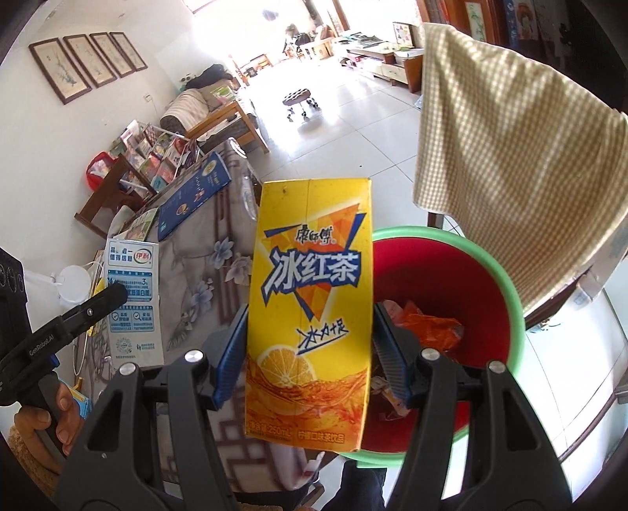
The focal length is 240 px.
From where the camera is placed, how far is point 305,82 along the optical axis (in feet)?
10.012

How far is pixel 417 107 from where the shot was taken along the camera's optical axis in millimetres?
1699

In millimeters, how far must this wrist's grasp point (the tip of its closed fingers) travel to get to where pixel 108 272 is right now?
168

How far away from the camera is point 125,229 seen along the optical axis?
744 mm

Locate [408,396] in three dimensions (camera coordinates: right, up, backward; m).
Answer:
(0.031, -0.048, -0.062)

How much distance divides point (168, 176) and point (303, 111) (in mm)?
1568

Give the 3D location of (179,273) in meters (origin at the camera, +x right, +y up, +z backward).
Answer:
(-0.273, -0.055, -0.443)

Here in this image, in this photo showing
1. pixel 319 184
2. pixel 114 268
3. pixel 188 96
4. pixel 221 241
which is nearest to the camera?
pixel 319 184

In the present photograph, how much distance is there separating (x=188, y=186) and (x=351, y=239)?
67.3 centimetres

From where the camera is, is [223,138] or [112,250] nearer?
[112,250]

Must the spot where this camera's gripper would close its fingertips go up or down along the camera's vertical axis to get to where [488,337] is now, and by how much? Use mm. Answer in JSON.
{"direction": "down", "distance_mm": 63}

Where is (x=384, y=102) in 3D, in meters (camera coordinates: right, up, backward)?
(0.686, 1.361, -1.928)

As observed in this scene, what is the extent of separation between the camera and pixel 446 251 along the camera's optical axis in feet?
0.787

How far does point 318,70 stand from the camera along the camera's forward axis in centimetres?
327.4

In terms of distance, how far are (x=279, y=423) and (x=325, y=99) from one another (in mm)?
2917

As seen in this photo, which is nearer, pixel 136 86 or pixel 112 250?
pixel 112 250

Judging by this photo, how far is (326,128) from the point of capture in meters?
1.996

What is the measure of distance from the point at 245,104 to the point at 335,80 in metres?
1.423

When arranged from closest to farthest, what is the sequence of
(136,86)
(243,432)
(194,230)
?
(243,432)
(194,230)
(136,86)

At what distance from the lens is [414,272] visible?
300 mm

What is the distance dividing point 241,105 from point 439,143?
6.593 ft

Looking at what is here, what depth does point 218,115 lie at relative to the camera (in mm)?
1851

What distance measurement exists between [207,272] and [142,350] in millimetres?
262

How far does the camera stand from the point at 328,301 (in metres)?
0.099

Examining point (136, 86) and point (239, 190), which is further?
point (136, 86)

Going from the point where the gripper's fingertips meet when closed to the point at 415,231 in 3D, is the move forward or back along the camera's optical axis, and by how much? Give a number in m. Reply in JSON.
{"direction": "forward", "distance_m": 0.123}

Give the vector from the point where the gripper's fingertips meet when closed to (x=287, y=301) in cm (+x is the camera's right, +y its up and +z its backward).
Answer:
(-1.2, 1.3, 2.7)
